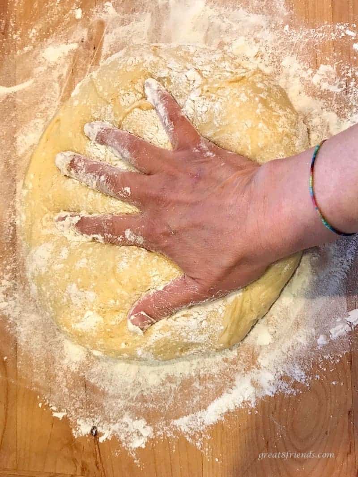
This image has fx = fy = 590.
<question>What's the distance to the round dough ball from the camera position?
(1) 46.4 cm
(2) 81.3 cm
(3) 26.5 cm
(4) 142.6 cm</question>
<answer>1</answer>
<question>What's the distance to the spot at (x=136, y=72) from the camera position?
(1) 12.3 cm
(2) 24.4 cm
(3) 48.4 cm</question>
<answer>3</answer>
<question>What's the distance to the spot at (x=240, y=231) from the camera position?
(1) 40.9 cm
(2) 19.7 cm</question>
<answer>1</answer>
<question>What's the distance to the spot at (x=41, y=183) from the camera position?
(1) 100.9 cm
(2) 50.3 cm
(3) 71.2 cm
(4) 142.9 cm</question>
<answer>2</answer>
<question>What's the distance to the spot at (x=240, y=254) from the camera position?
(1) 41.7 cm
(2) 88.9 cm</question>
<answer>1</answer>
<question>What is the true 3D distance from the round dough ball at pixel (x=136, y=271) to the spot at (x=41, y=183)?
(1) 33.9 cm
(2) 11.8 cm
(3) 20.0 cm
(4) 7.0 cm</question>
<answer>2</answer>
<question>Judging from the image, how far is the spot at (x=240, y=231) from the spot at (x=136, y=72)?
(1) 35.2 cm
(2) 17.1 cm</question>
<answer>2</answer>
